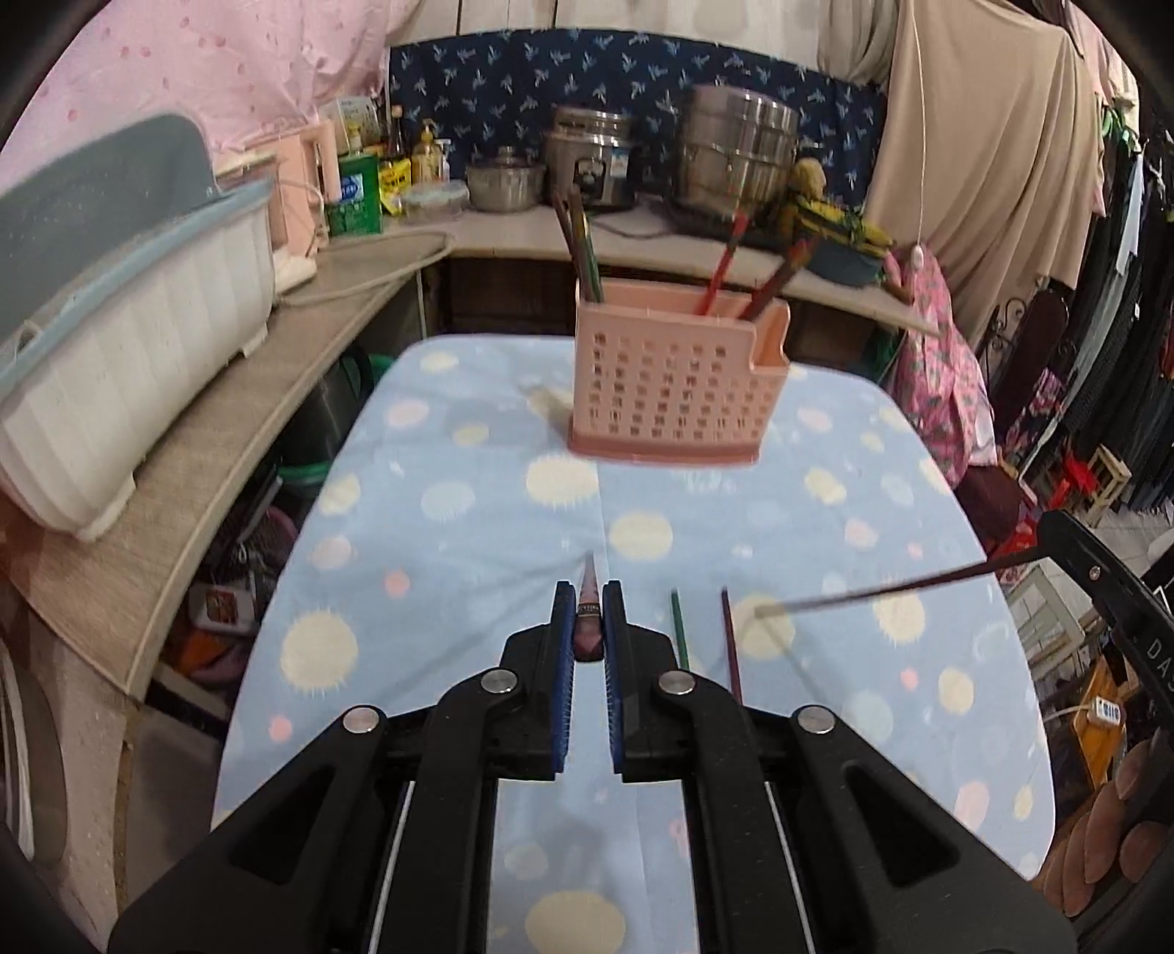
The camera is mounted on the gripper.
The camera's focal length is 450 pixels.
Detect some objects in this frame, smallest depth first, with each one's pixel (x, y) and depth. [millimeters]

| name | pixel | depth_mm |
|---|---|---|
| pink plastic basket | [657, 381] | 352 |
| green box | [358, 213] | 672 |
| silver rice cooker | [591, 150] | 819 |
| small metal pot | [507, 183] | 838 |

